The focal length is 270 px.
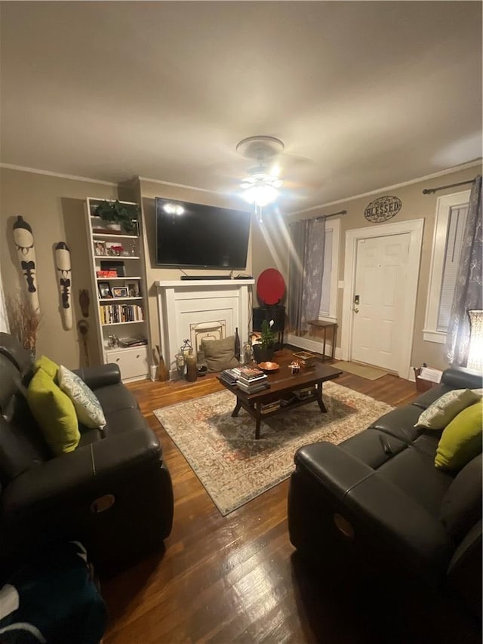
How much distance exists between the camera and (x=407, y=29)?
1255 millimetres

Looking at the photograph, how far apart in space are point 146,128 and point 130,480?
7.84 feet

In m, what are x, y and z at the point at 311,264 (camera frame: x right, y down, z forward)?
(1.16, -0.96, 4.49)

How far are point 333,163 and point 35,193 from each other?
3216mm

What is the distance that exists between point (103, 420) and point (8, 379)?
0.54m

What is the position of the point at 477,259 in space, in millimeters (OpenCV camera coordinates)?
(2381, -632, 2719)

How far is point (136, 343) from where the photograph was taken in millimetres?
3475

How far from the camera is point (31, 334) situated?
2.89 m

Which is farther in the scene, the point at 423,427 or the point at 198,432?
the point at 198,432

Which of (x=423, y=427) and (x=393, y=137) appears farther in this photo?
(x=393, y=137)

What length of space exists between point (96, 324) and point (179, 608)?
9.88 ft

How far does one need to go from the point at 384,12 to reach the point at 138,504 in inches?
95.7

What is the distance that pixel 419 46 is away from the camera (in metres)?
1.35

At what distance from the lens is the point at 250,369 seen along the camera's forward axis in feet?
8.09

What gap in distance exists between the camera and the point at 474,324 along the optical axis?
2328 millimetres

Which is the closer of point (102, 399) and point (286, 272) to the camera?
point (102, 399)

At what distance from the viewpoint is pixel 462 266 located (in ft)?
9.26

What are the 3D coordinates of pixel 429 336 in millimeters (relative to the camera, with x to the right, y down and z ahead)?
(2281, 174, 3275)

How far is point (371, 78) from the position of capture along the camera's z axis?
1566mm

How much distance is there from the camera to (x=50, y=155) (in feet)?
8.41

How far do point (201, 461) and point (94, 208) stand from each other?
297 cm

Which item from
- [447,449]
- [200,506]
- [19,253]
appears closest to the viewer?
[447,449]

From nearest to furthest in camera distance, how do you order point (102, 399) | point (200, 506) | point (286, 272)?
1. point (200, 506)
2. point (102, 399)
3. point (286, 272)
